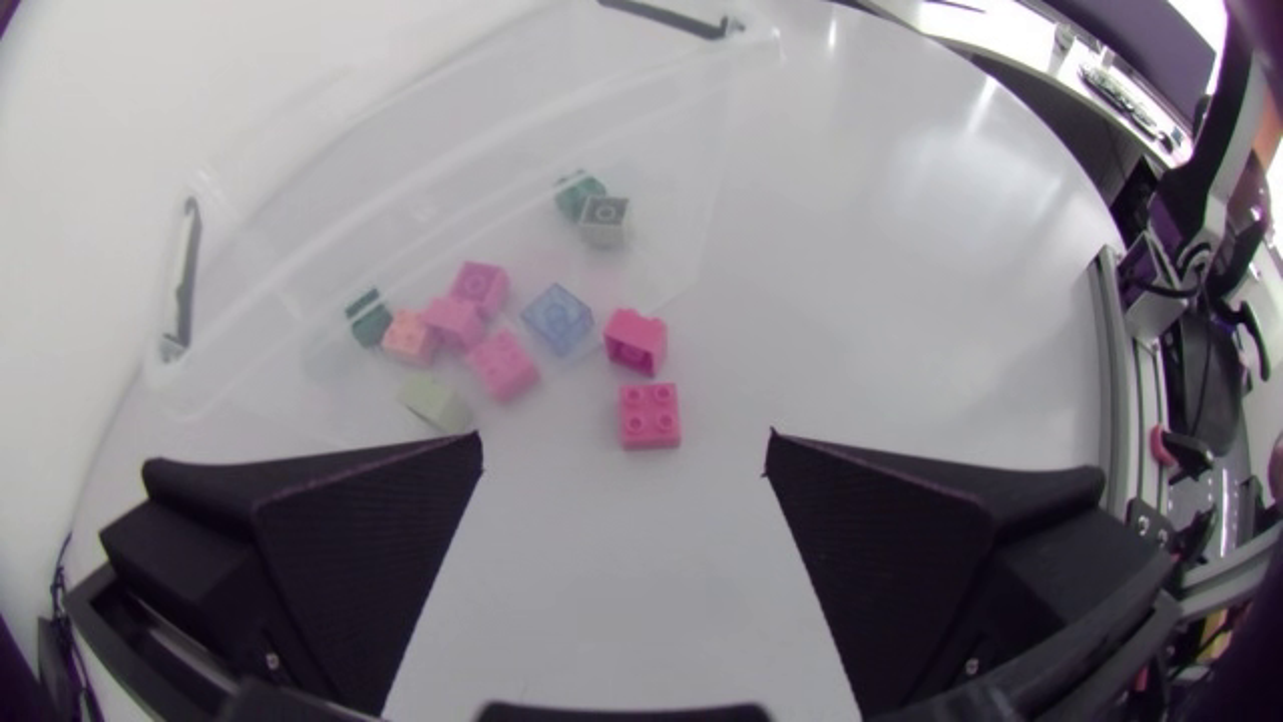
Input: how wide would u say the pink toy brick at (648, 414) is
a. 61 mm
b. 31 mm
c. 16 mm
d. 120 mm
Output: b
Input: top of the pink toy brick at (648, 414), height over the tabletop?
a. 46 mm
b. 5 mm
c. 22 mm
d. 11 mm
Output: c
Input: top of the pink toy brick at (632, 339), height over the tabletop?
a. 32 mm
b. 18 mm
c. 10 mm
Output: a
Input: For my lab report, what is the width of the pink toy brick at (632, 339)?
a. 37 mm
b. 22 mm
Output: a
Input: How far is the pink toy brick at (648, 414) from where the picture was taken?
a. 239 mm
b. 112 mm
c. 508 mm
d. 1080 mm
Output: a
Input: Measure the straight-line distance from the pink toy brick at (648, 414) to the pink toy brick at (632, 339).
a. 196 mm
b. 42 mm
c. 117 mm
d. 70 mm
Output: b
